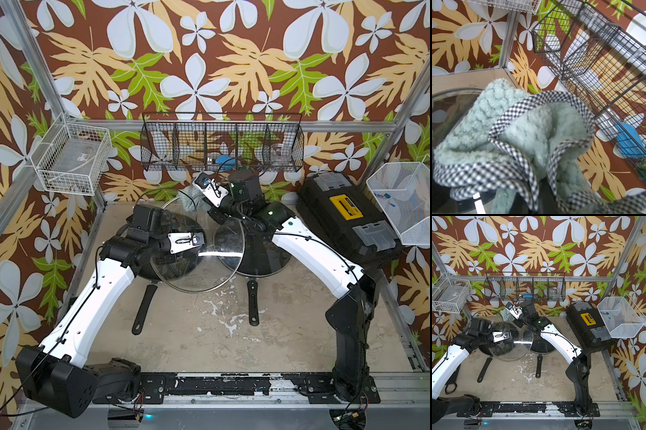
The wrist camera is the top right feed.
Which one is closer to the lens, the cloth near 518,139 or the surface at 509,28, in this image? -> The cloth near 518,139.
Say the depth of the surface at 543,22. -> 44.8 cm.
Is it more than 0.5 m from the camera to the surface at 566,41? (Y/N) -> N.
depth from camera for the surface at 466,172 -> 6.7 cm.
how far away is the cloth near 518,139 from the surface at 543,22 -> 48.5 cm.
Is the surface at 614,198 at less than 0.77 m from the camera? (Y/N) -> Y.
